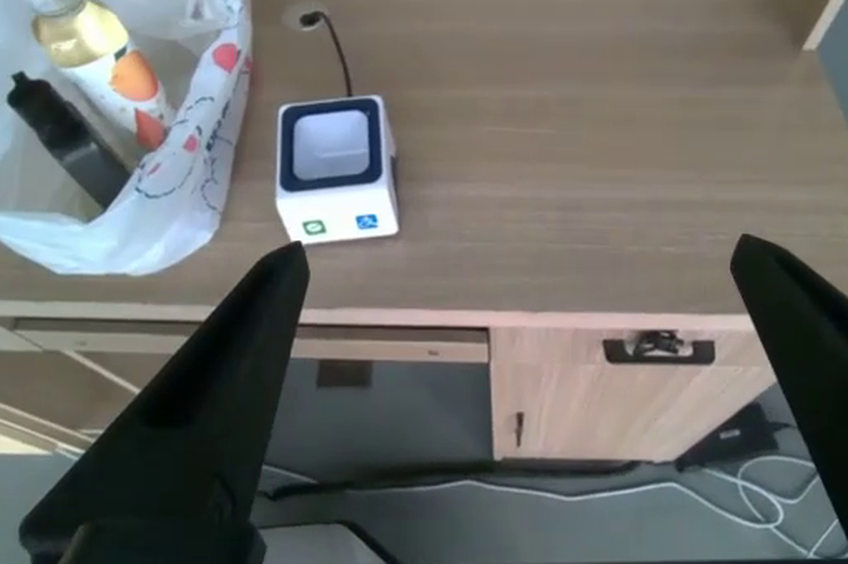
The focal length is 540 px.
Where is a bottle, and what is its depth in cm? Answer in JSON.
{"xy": [80, 32], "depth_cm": 42.1}
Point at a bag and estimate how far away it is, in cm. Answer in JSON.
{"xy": [9, 186], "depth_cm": 44.1}
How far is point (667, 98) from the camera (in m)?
0.557
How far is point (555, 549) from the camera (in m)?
0.967
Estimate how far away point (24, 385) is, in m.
0.885
